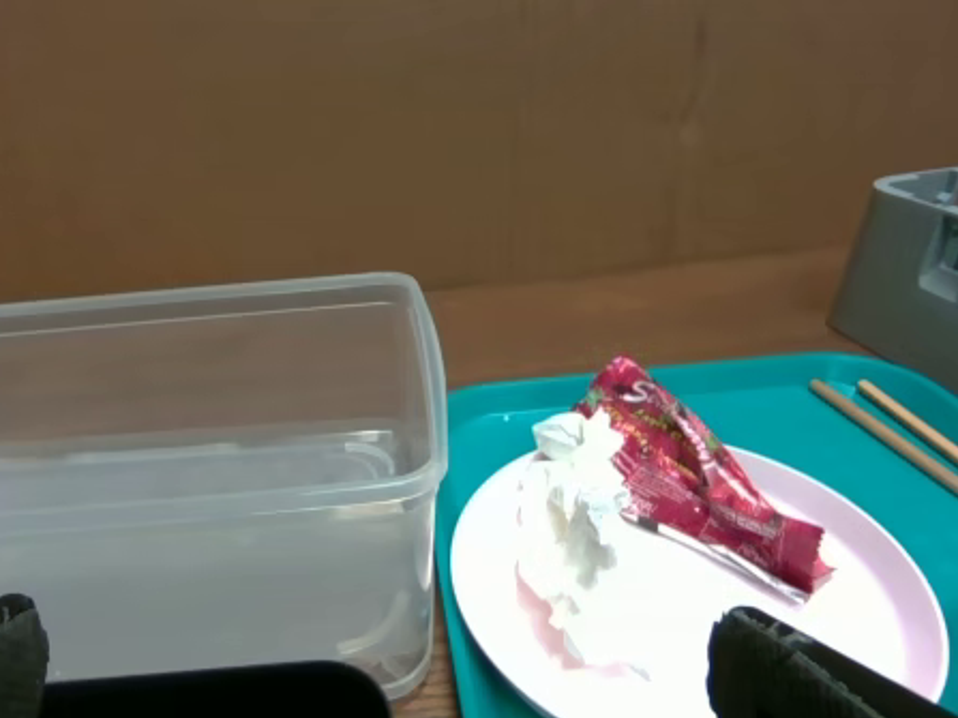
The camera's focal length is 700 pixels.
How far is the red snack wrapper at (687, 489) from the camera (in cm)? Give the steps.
True span ≈ 12.7 cm
Endpoints: (585, 398), (806, 595)
Span in the image = √((806 − 585)² + (595 − 398)²) = 296 px
Depth = focal length × true span ÷ span in the image = 700 × 12.7 ÷ 296 = 30.0 cm
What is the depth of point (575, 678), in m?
0.263
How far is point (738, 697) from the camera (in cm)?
8.9
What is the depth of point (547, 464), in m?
0.325
